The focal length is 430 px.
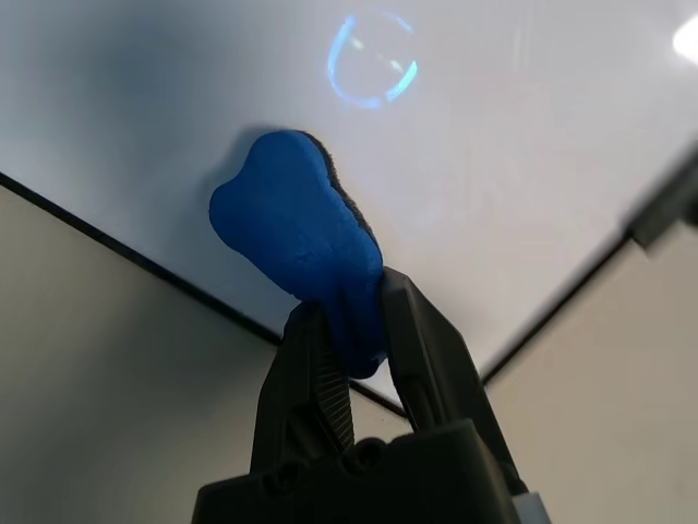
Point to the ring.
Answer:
(373, 60)

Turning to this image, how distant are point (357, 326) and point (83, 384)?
0.120m

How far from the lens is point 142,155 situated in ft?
0.459

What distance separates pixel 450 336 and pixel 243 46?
0.334ft

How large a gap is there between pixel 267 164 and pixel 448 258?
7.4 cm

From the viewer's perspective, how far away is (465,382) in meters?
0.086

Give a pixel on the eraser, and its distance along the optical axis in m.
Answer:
[293,234], 0.121 m

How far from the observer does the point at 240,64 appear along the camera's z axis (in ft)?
0.424

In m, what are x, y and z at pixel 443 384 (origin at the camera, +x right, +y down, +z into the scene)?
(0.020, 0.024, 0.084)

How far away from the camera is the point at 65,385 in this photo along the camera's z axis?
16.7 cm

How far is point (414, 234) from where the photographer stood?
15.2 cm

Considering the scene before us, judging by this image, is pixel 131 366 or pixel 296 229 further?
pixel 131 366

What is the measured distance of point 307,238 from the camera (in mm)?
121

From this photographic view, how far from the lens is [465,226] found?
15.2cm

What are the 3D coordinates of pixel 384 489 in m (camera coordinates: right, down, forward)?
(0.006, 0.034, 0.063)

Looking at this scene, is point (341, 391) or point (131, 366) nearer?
point (341, 391)

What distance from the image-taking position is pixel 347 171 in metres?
0.142

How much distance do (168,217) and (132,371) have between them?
0.066 meters

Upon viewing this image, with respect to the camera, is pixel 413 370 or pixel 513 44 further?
pixel 513 44
